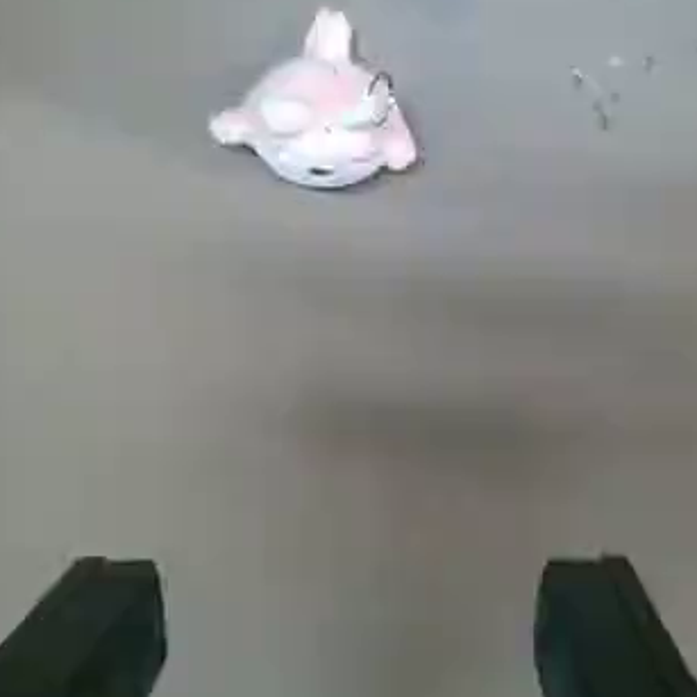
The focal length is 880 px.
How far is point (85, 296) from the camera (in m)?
0.538
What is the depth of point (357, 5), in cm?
49.9
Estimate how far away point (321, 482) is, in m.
0.557
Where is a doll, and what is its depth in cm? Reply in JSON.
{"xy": [318, 123], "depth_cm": 43.9}
